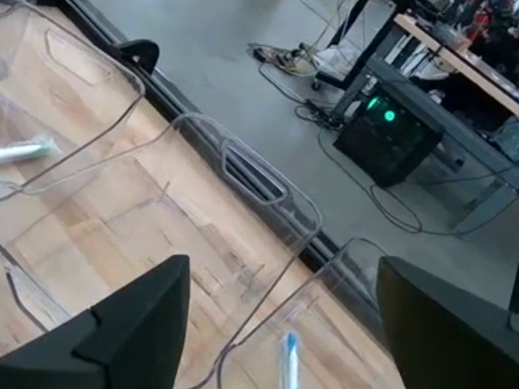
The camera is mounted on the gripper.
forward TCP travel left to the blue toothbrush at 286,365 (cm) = 23.3
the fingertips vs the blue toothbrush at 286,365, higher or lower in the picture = higher
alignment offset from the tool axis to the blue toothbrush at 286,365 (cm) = right 3.2, down 23.2
